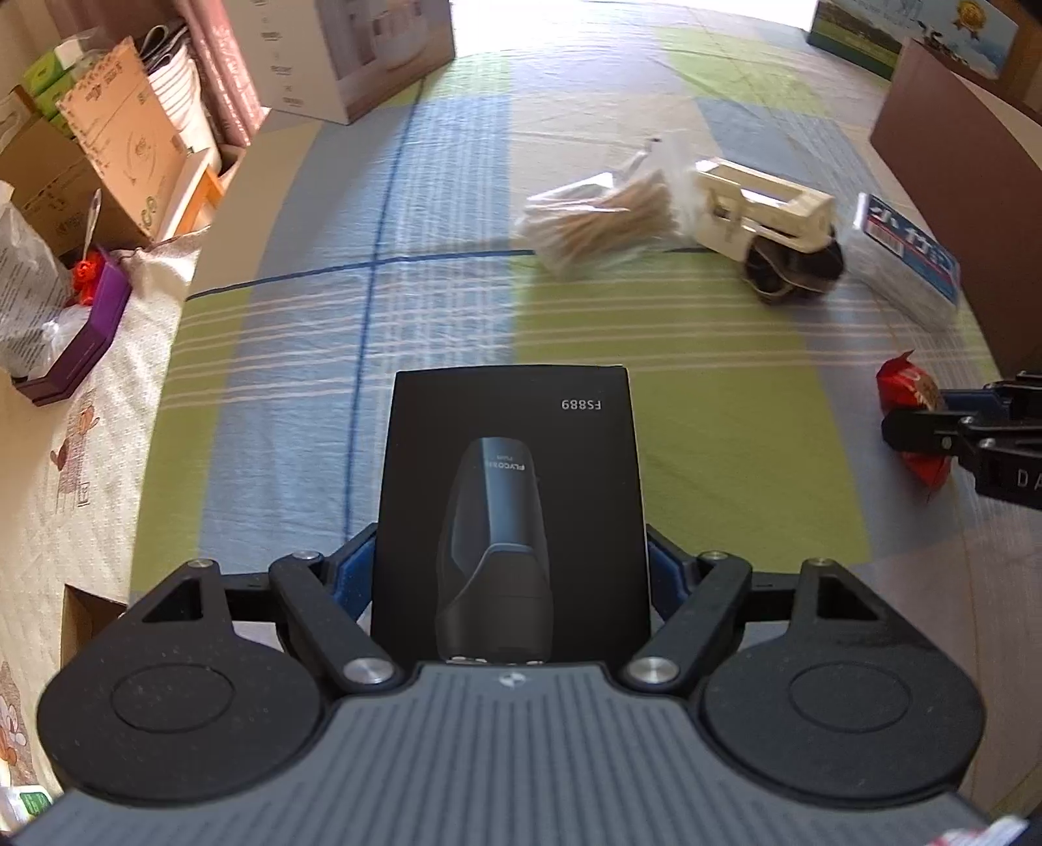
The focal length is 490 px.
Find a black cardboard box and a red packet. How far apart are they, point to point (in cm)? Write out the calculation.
Black cardboard box: at (512, 553), depth ~ 12.2 cm
Red packet: at (906, 386), depth ~ 15.9 cm
Offset in the image plane ~ 17.8 cm
Depth offset = 15.9 - 12.2 = 3.7 cm
Straight-line distance = sqrt(offset in the image plane**2 + depth offset**2) = sqrt(17.8**2 + 3.7**2) = 18.2 cm
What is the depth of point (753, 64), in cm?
34.6
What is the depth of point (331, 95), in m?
0.284
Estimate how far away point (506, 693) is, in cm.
5.6
